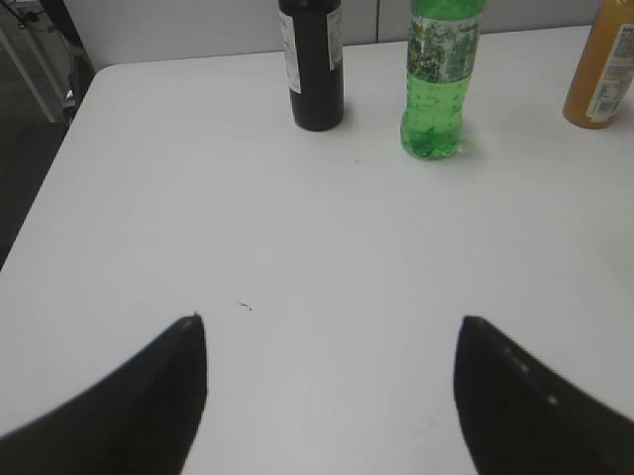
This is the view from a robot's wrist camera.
Prompt: I'm trying to figure out the layout here. Is the green bottle @ <446, 25> on the left or the right of the wine bottle @ <311, 22> in the photo?
Response: right

Prompt: Can you tell me whether the gripper should move up or down in the image to get closer to the wine bottle @ <311, 22>?
Response: up

Prompt: Would a 700 millimeters advance of the gripper push its fingertips past the spot where they're even with the wine bottle @ <311, 22>?
Response: Yep

